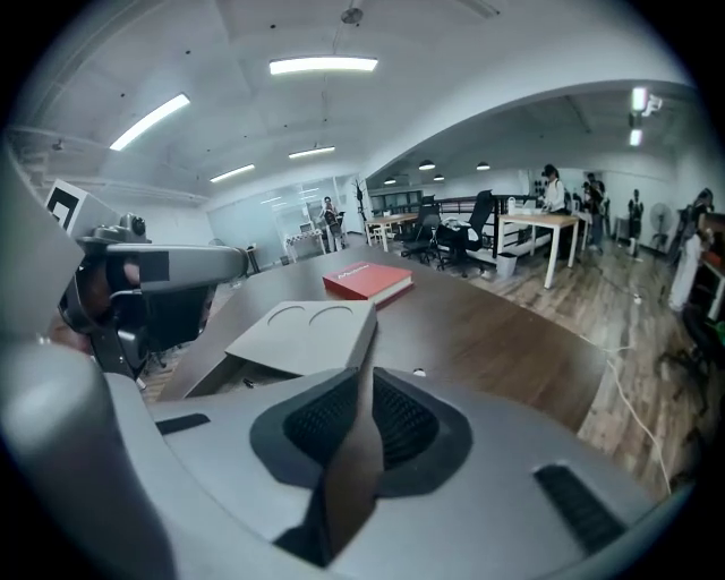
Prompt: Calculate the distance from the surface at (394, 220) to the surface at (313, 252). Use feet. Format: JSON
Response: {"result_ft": 10.2}

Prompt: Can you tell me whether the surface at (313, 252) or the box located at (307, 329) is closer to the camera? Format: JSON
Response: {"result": "box located at (307, 329)"}

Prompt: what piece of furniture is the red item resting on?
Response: a brown table

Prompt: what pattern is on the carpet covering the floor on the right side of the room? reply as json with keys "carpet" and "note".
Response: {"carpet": false, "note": "there's no carpet there, the floor has a wood-plank look"}

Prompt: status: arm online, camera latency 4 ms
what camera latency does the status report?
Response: 4 ms

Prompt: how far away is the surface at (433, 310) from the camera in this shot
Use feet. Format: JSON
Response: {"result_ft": 1.1}

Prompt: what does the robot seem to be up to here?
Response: tabletop handling, exact task unclear

